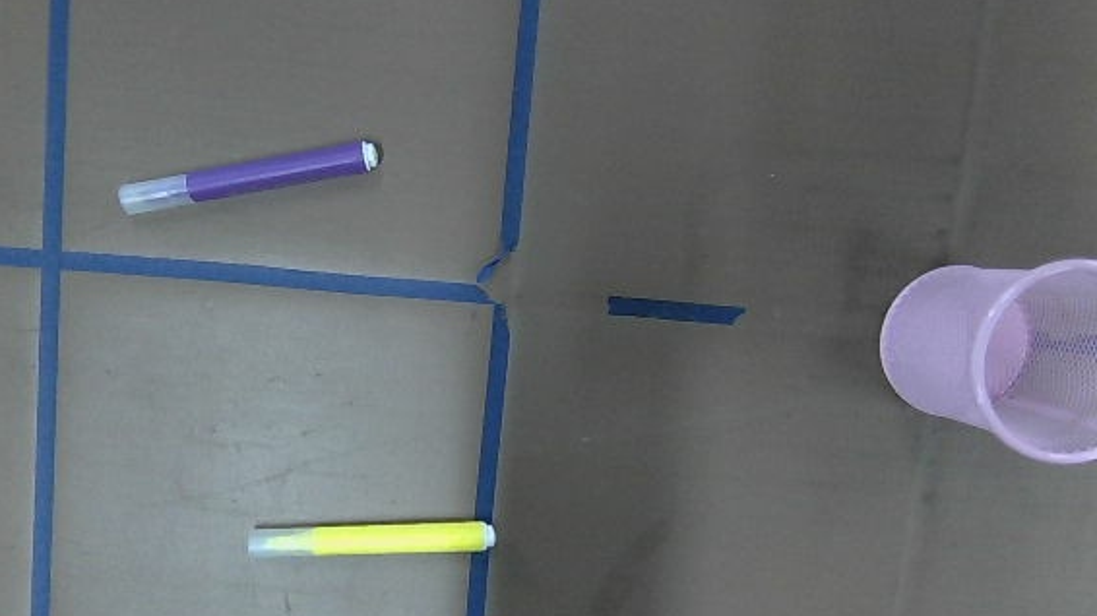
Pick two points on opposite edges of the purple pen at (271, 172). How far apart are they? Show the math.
Physical span ≈ 13.7 cm
Edge pixels: (119, 201), (380, 153)
Span in pixels = √((380 − 119)² + (201 − 153)²) = 265 px
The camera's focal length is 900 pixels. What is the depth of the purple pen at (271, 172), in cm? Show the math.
Distance from the camera = focal length × physical span ÷ span in pixels = 900 × 13.7 ÷ 265 = 46.5 cm
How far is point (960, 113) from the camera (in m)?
0.473
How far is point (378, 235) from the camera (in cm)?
47.5
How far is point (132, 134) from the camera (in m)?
0.467
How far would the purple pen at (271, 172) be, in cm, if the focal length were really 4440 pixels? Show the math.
Distance from the camera = focal length × physical span ÷ span in pixels = 4440 × 13.7 ÷ 265 = 229.5 cm
